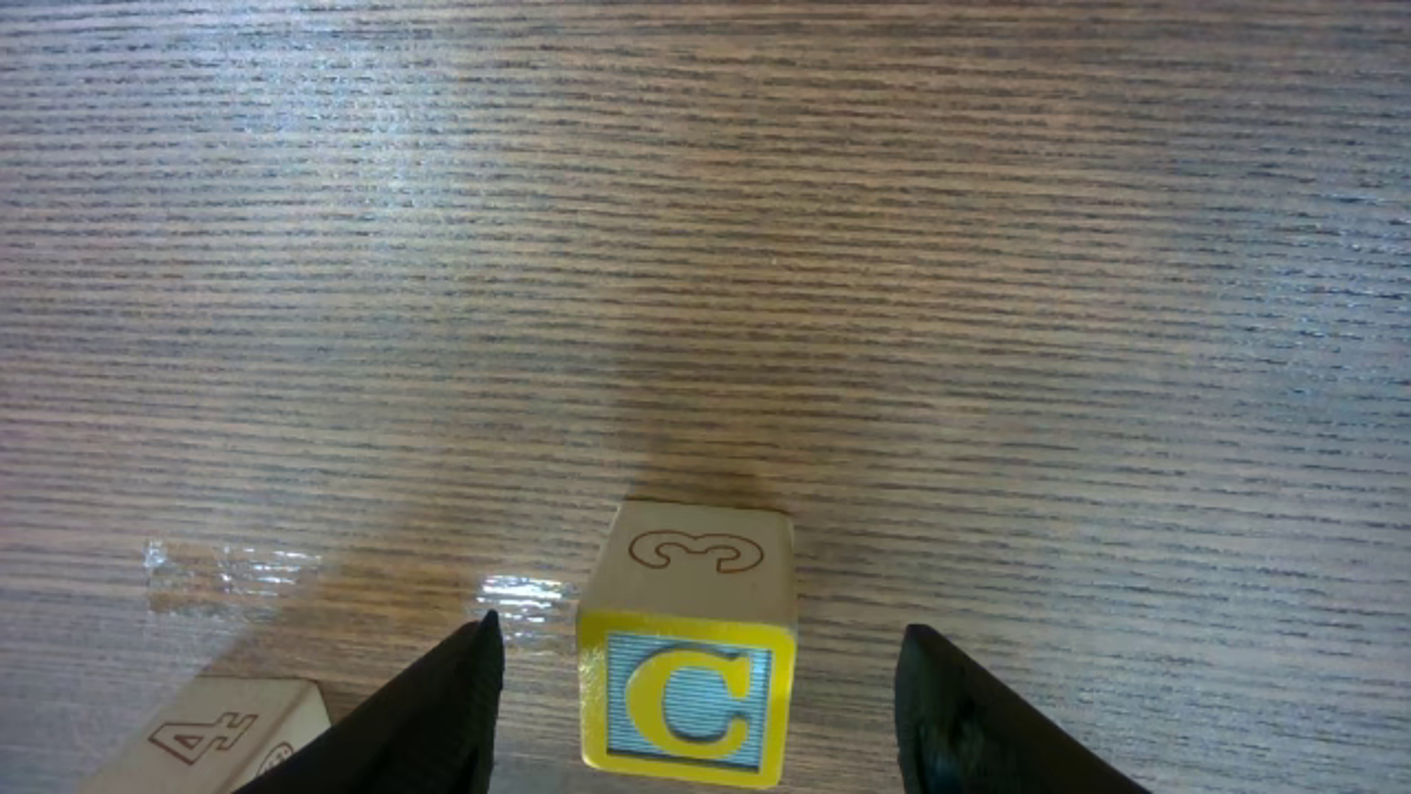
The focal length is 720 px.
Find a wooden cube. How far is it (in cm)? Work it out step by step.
Position in the image: (688, 607)
Endpoints: (578, 635), (794, 651)
Span in the image = sqrt((794 - 578)^2 + (651 - 635)^2) = 217 px
True span ≈ 2.9 cm
Depth = focal length * true span / span in the image = 720 * 2.9 / 217 = 9.6 cm
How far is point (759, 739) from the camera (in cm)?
9.9
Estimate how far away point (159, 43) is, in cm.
10.5
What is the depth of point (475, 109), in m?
0.103
